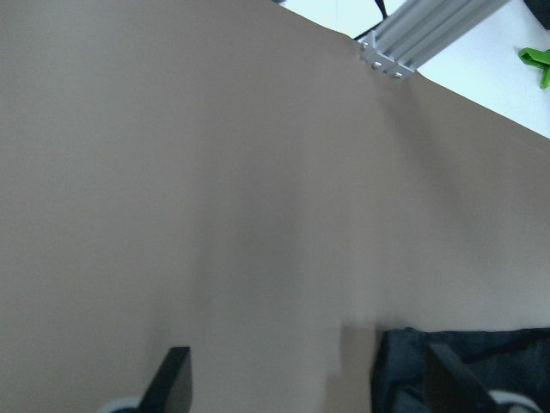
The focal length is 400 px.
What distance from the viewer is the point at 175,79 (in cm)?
33.8

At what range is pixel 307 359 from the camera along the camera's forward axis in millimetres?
313

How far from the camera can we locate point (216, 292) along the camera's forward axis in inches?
11.51

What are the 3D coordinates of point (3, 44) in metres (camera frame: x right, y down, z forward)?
(-0.187, -0.112, 0.272)

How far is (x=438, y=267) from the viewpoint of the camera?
43.8 centimetres

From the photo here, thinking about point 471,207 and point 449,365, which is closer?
point 449,365

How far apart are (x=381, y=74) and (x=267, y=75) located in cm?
17.1

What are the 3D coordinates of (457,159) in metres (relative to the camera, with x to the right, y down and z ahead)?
(0.238, -0.064, 0.523)

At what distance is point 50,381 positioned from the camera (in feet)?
0.724

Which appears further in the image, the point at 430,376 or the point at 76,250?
the point at 76,250

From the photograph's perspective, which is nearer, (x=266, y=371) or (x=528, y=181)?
(x=266, y=371)

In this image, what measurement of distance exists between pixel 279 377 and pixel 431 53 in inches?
15.32

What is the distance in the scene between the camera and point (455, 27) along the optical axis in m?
0.429

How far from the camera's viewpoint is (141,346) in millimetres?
251

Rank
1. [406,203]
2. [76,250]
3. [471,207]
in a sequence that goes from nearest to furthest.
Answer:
[76,250] → [406,203] → [471,207]

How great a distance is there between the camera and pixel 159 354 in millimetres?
256

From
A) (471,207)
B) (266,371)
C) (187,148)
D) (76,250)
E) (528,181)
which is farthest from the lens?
(528,181)

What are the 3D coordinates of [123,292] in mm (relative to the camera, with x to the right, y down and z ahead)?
(-99, 54, 259)

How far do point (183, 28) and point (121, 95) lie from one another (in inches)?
3.72

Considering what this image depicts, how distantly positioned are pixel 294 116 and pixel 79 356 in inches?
11.01

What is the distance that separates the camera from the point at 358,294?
1.194 feet

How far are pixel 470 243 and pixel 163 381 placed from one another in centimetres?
45.2

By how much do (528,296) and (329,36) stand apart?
416 millimetres
